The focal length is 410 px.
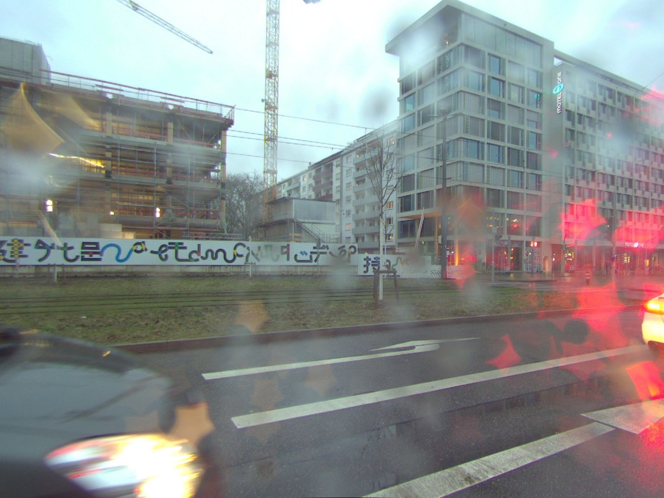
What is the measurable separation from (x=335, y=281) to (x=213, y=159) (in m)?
30.9

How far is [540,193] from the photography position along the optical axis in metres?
62.5

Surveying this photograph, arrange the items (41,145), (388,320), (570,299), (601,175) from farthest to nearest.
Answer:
(601,175)
(41,145)
(570,299)
(388,320)

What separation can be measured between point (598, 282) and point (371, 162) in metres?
19.3

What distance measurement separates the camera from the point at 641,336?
18.0 ft

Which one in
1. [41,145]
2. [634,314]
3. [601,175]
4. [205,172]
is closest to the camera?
[634,314]

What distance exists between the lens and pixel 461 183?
2167 inches

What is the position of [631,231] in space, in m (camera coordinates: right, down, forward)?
(53.32, -3.00, 70.37)

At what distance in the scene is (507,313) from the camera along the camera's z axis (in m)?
9.72

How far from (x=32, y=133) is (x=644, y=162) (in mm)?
91846

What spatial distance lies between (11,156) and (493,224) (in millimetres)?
40146

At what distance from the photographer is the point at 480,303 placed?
1168cm

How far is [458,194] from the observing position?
54879 millimetres

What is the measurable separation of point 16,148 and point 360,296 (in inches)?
1491

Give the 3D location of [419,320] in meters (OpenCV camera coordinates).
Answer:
(1.83, 1.42, 8.42)

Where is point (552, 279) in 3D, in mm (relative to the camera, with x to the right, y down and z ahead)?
(13906, 1876, 25059)

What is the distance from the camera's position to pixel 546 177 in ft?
207

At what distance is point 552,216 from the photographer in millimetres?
62481

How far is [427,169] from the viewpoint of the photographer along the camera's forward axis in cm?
6017

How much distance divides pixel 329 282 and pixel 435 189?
4177 centimetres

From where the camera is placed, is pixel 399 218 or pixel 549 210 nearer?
pixel 549 210

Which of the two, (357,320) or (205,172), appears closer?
(357,320)

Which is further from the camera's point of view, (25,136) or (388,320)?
(25,136)
